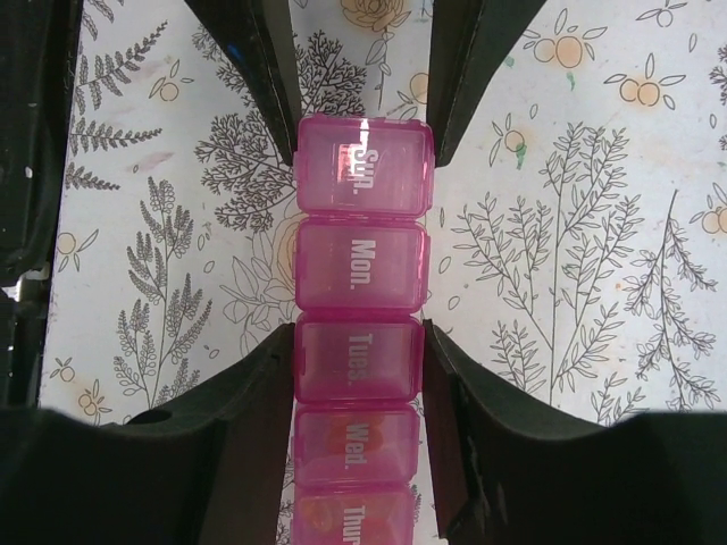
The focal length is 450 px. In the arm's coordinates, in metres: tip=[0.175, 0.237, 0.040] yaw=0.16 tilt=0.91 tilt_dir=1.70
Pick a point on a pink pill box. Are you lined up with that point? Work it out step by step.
Pink pill box: pixel (361, 167)
Going straight down, the gripper lands at: (359, 334)
Gap right in the picture ≈ 0.000 m
Gap up in the picture ≈ 0.050 m
Picture right, in the arm's axes = (cos(yaw), sin(yaw)) = (cos(0.16), sin(0.16)) = (0.987, 0.159)
Picture up, in the arm's axes = (-sin(yaw), cos(yaw)) = (-0.159, 0.987)
Move = gap right * picture right + gap up * picture up = 0.000 * (0.987, 0.159) + 0.050 * (-0.159, 0.987) = (-0.008, 0.049) m
Goal = tip + move = (0.175, 0.237) + (-0.008, 0.049) = (0.167, 0.286) m
Length of the move = sqrt((-0.008)^2 + 0.049^2) = 0.050 m
Lined up (within 0.02 m)? 0.050 >= 0.02, so no
